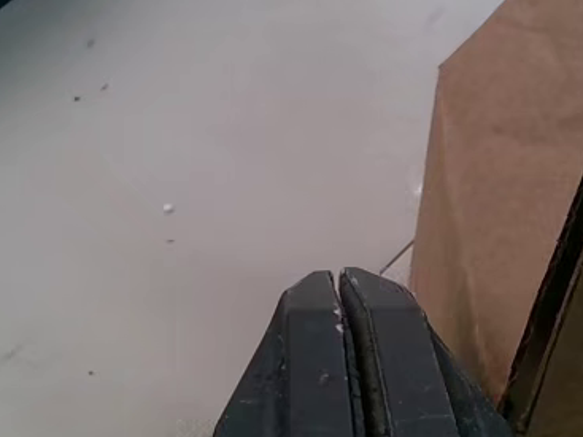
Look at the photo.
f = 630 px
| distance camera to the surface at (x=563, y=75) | 7.2 cm. |
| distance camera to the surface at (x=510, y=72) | 9.0 cm. |
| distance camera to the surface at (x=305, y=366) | 6.8 cm. |
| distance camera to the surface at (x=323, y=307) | 7.7 cm. |
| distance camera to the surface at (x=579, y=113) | 6.6 cm. |
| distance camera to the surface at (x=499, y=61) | 9.4 cm. |
